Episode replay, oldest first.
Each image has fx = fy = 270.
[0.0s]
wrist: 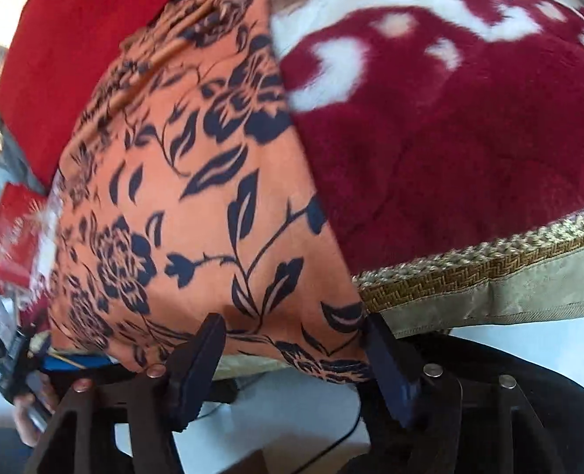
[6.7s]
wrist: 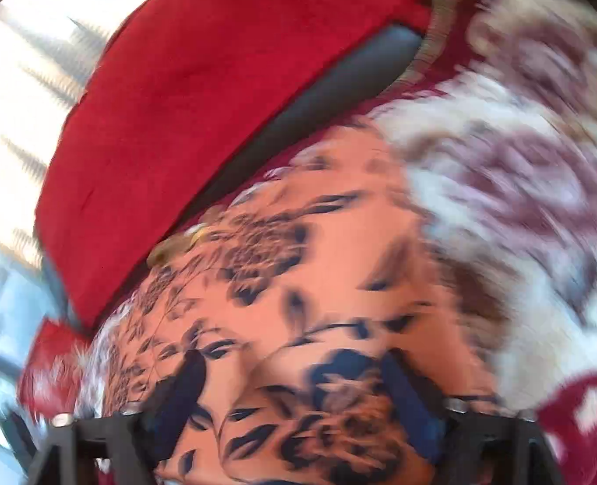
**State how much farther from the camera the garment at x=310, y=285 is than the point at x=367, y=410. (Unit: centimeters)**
The garment at x=310, y=285 is farther by 5.7 centimeters.

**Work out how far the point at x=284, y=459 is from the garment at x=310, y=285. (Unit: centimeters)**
My estimate is 9.5 centimeters.

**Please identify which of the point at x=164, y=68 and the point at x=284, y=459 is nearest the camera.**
Should be the point at x=284, y=459.

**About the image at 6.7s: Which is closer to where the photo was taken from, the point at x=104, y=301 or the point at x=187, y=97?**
It looks like the point at x=187, y=97 is nearer.

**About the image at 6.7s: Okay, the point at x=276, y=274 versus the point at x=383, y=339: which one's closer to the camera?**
The point at x=383, y=339.

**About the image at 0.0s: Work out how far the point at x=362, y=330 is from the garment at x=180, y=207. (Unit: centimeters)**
It's about 10.7 centimeters.

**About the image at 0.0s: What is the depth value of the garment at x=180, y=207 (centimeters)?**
About 13.4 centimeters.

